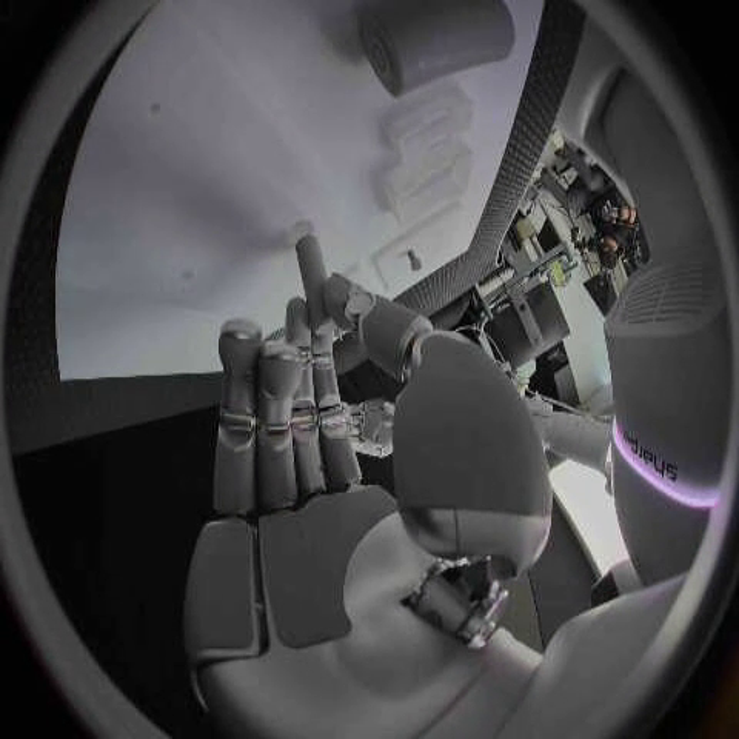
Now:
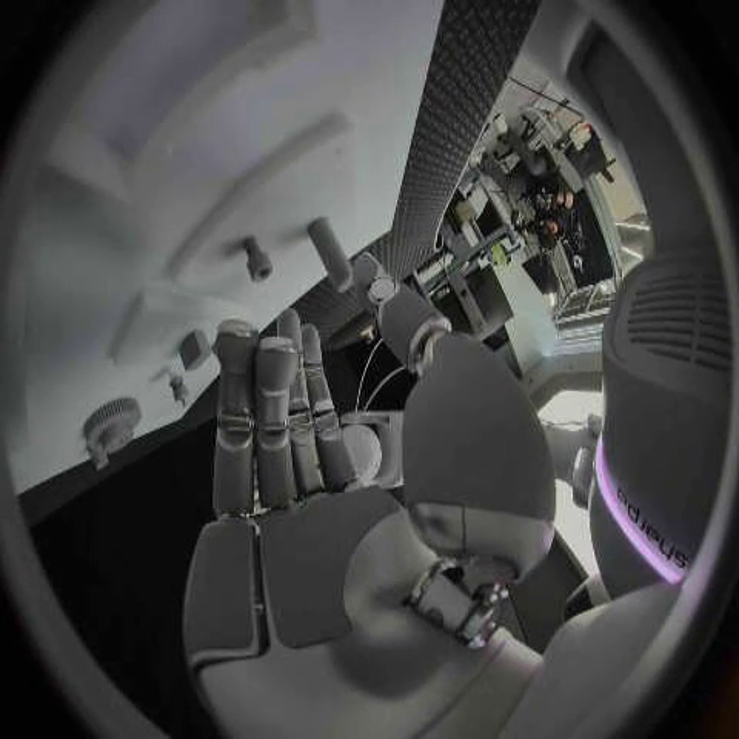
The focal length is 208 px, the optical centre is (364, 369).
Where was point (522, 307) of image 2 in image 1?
[584, 330]
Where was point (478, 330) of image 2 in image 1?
[534, 344]
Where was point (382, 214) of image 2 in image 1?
[464, 240]
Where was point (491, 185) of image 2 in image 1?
[551, 200]
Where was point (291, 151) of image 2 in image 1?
[437, 213]
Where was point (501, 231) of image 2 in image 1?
[558, 249]
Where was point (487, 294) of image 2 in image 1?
[545, 311]
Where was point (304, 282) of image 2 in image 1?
[413, 278]
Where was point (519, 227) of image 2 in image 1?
[580, 244]
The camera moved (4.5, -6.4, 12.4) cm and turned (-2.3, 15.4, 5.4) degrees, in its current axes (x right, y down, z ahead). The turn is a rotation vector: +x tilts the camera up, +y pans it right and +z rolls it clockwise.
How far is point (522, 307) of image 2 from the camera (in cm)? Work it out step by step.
In image 1: (584, 330)
Lens distortion: too large to triangulate
Depth ≈ 255.0 cm
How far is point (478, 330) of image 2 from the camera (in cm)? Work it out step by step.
In image 1: (534, 344)
Lens distortion: too large to triangulate
Depth ≈ 106.9 cm
